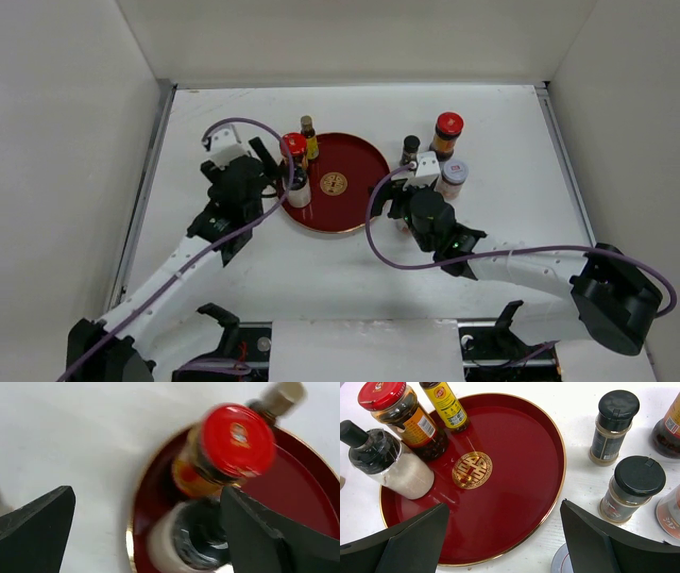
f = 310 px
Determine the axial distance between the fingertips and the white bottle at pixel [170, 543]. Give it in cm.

The approach depth from the fingertips to the white bottle at pixel [170, 543] is about 2.9cm.

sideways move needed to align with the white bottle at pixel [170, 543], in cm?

The lateral move that lines the hand up with the white bottle at pixel [170, 543] is 1.6cm to the right.

